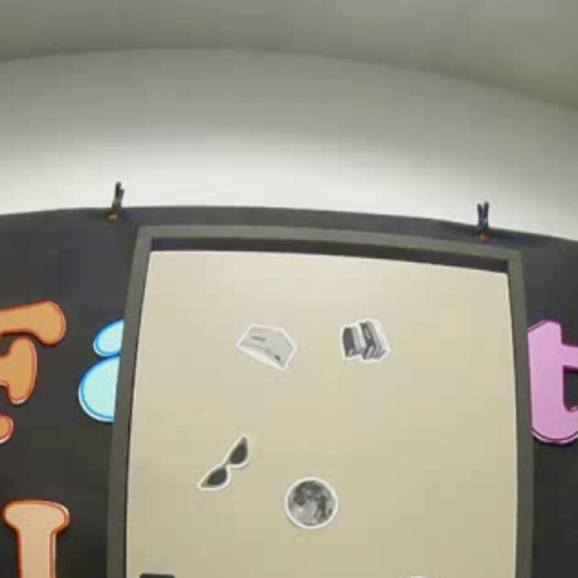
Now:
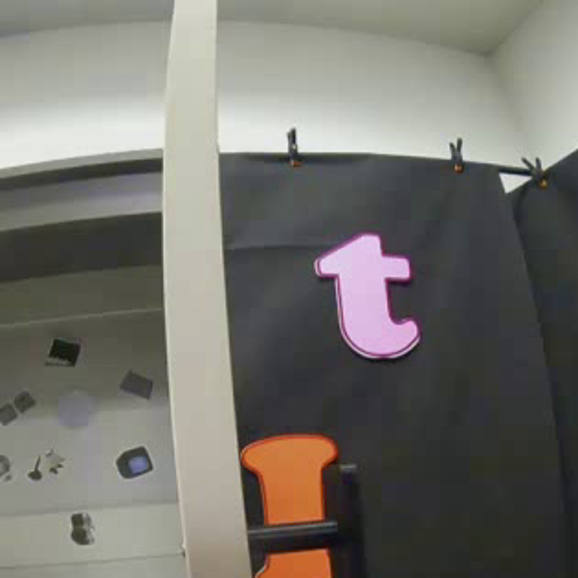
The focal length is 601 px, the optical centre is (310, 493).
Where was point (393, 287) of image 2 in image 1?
[568, 375]
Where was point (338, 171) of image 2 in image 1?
[522, 251]
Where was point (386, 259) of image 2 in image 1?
[564, 348]
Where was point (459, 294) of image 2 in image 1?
out of view
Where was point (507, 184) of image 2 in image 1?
out of view
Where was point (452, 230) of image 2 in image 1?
out of view
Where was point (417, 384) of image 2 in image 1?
out of view
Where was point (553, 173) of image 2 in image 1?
out of view
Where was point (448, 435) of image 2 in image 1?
out of view
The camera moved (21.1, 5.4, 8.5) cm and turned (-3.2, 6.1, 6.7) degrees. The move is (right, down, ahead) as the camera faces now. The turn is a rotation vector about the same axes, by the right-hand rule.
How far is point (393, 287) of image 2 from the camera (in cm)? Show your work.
Same point in image 1: (568, 375)
Lens distortion: too large to triangulate
Depth by eye ≈ 105.7 cm
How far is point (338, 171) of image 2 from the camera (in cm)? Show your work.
Same point in image 1: (522, 251)
Lens distortion: too large to triangulate
Depth by eye ≈ 106.9 cm
